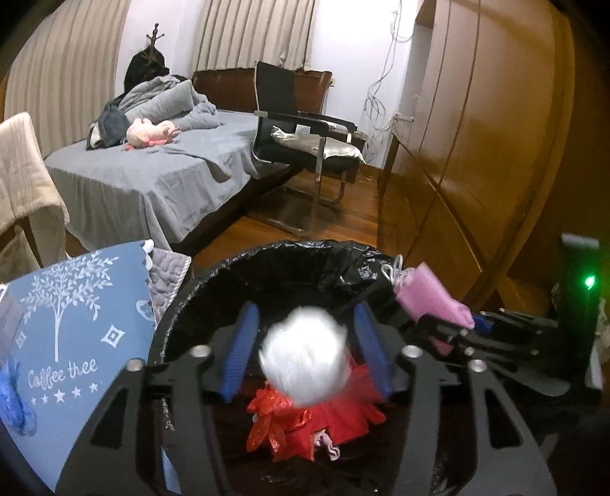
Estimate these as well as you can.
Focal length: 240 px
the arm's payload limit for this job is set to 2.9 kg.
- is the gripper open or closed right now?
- looks open
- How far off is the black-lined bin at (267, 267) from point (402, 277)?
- 176mm.
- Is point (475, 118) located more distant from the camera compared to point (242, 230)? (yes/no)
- No.
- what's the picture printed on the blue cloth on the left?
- a white tree
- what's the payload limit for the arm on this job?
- the payload limit is 2.9 kg.
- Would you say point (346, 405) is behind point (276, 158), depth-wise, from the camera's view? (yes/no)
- No.
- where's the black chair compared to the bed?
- the black chair is right next to the bed, on its right side.
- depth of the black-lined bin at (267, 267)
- 309mm.
